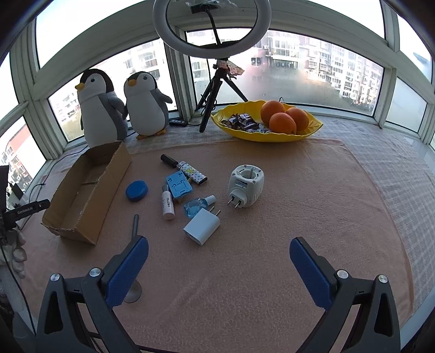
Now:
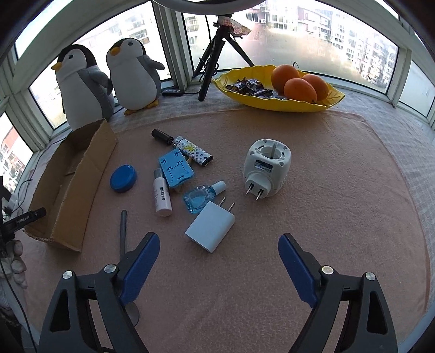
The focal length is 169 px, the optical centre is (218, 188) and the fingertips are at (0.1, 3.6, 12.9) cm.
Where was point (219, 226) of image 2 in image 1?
[208, 226]
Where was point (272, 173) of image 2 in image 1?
[247, 188]
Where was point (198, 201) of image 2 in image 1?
[194, 209]
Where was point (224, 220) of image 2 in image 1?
[211, 222]
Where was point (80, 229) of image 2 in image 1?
[98, 227]
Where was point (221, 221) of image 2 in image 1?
[209, 222]
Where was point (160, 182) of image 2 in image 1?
[167, 194]
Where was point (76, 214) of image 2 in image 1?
[96, 214]
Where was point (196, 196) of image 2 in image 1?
[193, 206]
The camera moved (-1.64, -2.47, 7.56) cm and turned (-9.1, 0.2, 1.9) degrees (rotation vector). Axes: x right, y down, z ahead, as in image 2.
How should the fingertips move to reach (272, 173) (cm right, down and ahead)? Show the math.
Match in image 1: (247, 188)
Lens distortion: small
Without the rotation = (247, 188) rotated by (9.1, -0.2, -1.9) degrees = (246, 160)
Shift in x = 246 - 272 = -26 px
Pixels from centre = 246 - 218 = 28 px
Depth = (focal length * move right - pixels from centre * move ahead) / shift = (169 * (-1.64) - 28 * 7.56) / (-26) = (-277.16 - 211.68) / (-26) = -488.84 / (-26) = 18.8 cm
Right of the camera ≈ 6.3 cm
Down from the camera ≈ -1.8 cm
From the fingertips = (right, down, depth) - fingertips = (6.3, -1.8, 18.8) - (0.1, 3.6, 12.9) = (6.2, -5.4, 5.9) cm
Would the fingertips close on that exact spot? no
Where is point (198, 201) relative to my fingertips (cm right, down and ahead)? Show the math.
Match in image 1: (194, 209)
Lens distortion: small
Without the rotation = (194, 209) rotated by (9.1, -0.2, -1.9) degrees = (194, 183)
Shift in y = 183 - 201 = -18 px
Pixels from centre = 183 - 188 = -5 px
Depth = (focal length * move down - pixels from centre * move ahead) / shift = (169 * (-2.47) - (-5) * 7.56) / (-18) = (-417.43 - (-37.8)) / (-18) = -379.63 / (-18) = 21.1 cm
Right of the camera = (x - centre x) * depth / focal length = (198 - 218) * 21.1 / 169 = -2.5 cm
Down from the camera = (y - centre y) * depth / focal length = (201 - 188) * 21.1 / 169 = 1.6 cm
From the fingertips = (right, down, depth) - fingertips = (-2.5, 1.6, 21.1) - (0.1, 3.6, 12.9) = (-2.6, -2.0, 8.2) cm
Would the fingertips close on that exact spot? no
